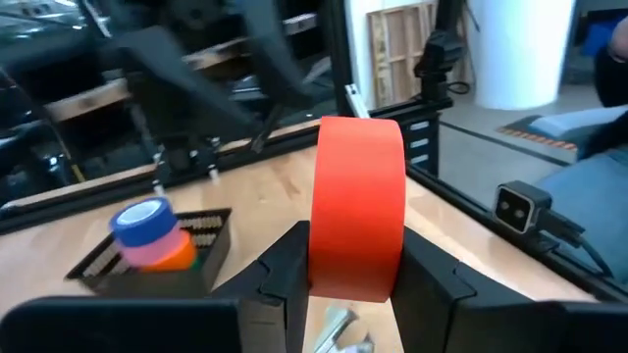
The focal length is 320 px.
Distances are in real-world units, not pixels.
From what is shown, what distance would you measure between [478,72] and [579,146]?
3.138 meters

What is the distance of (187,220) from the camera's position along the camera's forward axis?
418mm

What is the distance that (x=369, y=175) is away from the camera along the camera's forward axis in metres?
0.095

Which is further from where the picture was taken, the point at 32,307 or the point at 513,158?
the point at 513,158

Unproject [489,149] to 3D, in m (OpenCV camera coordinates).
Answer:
(1.382, -0.249, 2.533)

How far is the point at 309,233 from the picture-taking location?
0.092 m

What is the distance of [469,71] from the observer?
3.607 metres

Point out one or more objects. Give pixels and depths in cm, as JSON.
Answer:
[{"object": "red tape roll", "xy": [358, 207], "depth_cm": 9.2}]

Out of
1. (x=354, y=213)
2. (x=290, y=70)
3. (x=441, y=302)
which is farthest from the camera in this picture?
(x=290, y=70)

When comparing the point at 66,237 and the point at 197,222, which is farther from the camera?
the point at 66,237

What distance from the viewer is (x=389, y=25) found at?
12.133 feet

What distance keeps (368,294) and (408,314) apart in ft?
0.069

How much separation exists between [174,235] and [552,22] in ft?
12.053

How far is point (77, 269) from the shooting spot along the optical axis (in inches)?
13.52

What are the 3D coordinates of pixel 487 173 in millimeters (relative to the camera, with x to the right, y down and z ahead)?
(1193, -53, 2212)

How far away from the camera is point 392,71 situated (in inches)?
153.13

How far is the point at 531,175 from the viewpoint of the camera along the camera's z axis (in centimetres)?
209.7

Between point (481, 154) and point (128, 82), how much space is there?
2.705m
